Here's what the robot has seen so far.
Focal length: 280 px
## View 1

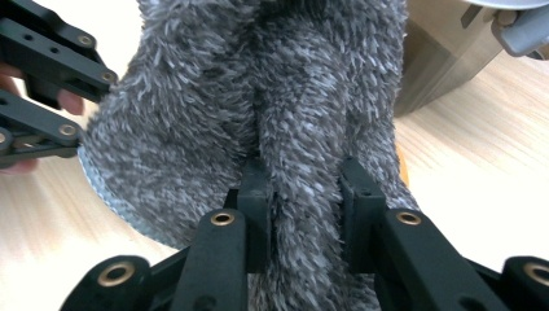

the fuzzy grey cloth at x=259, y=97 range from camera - 9.0 cm.
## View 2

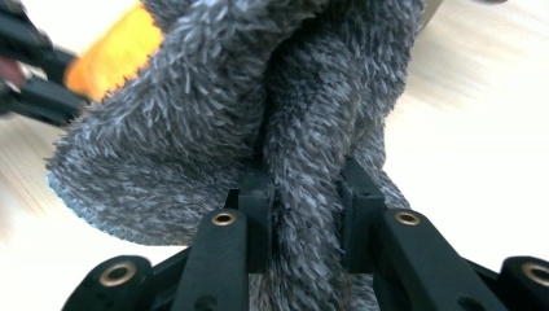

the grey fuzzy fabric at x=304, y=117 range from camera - 8.0 cm.
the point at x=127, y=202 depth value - 9.1 cm.
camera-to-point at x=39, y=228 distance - 18.4 cm.
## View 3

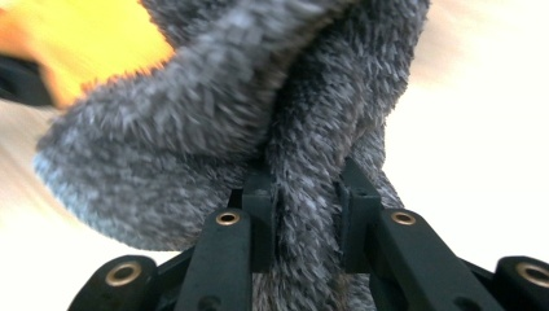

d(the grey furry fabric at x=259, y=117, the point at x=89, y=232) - 14.8 cm.
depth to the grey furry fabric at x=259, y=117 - 8.2 cm.
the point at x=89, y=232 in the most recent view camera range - 16.8 cm.
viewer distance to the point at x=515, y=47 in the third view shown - 23.1 cm.
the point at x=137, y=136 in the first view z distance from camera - 10.0 cm.
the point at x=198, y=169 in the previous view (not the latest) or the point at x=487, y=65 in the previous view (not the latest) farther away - The point at x=487, y=65 in the previous view (not the latest).
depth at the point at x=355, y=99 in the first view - 9.1 cm.
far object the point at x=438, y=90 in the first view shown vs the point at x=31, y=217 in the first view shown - The point at x=438, y=90 in the first view shown.
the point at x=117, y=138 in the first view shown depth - 9.3 cm.
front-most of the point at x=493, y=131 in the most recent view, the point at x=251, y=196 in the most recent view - The point at x=251, y=196 in the most recent view.
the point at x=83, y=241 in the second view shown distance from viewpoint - 17.9 cm.
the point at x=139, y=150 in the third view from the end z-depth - 9.8 cm.
